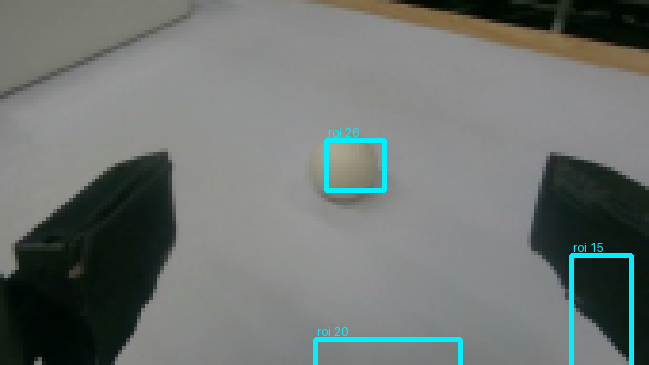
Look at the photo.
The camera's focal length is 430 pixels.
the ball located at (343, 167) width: 40 mm.
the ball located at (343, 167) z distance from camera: 240 mm.
